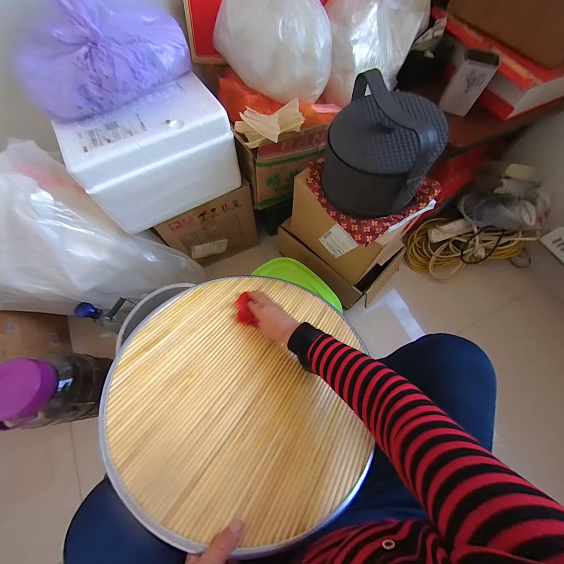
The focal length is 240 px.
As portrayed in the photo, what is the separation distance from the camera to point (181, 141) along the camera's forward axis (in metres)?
0.524

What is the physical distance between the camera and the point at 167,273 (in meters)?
0.860

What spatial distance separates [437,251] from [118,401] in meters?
1.122

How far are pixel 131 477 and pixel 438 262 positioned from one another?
112.1 centimetres

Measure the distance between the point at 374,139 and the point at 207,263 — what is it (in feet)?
2.317

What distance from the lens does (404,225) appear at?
569 mm

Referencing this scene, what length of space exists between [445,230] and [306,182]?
66.8 centimetres

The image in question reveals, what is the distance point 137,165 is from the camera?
51.1 centimetres

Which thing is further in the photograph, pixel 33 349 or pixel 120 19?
pixel 33 349

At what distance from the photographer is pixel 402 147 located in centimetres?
43.8

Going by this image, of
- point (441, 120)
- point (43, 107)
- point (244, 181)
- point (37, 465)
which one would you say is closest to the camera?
point (441, 120)

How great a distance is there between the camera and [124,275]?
28.10 inches

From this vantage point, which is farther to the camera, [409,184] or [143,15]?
[143,15]

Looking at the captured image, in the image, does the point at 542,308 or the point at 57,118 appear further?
the point at 542,308

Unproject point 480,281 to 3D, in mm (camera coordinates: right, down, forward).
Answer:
(852, -3, 1048)

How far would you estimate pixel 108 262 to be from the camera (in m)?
0.644

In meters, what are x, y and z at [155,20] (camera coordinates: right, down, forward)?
(-0.262, -0.539, 0.502)

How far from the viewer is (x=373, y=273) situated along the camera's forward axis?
800 mm

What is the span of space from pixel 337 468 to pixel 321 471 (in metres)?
0.029

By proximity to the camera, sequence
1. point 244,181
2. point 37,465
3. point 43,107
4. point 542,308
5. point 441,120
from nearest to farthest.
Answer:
point 441,120 → point 43,107 → point 244,181 → point 37,465 → point 542,308

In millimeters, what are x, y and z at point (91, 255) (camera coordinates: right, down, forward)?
(-476, -65, 607)

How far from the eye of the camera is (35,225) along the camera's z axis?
0.517 m

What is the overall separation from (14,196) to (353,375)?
72.1 centimetres
